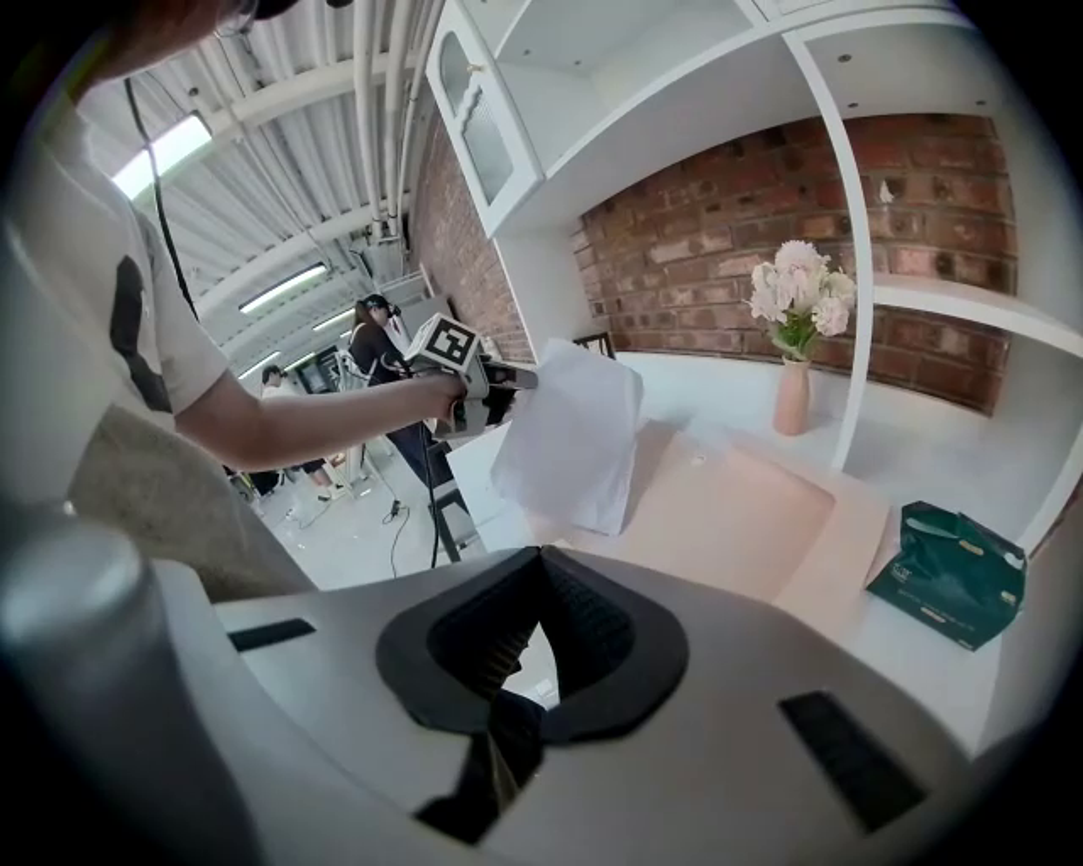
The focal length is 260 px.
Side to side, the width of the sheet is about 21 cm.
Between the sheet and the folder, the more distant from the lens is the sheet.
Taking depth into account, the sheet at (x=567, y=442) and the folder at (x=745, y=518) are 26 cm apart.
